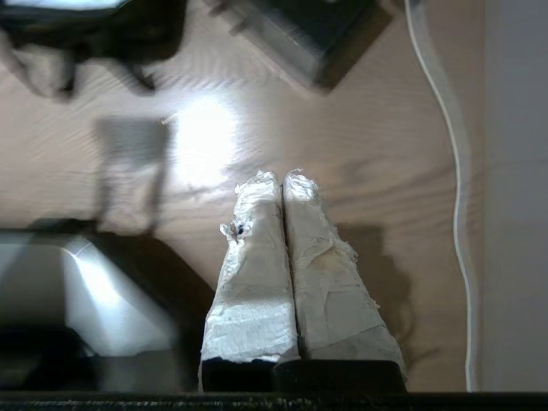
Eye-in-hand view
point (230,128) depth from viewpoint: 646 mm.
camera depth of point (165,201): 651 mm.
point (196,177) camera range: 650 mm.
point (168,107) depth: 641 mm.
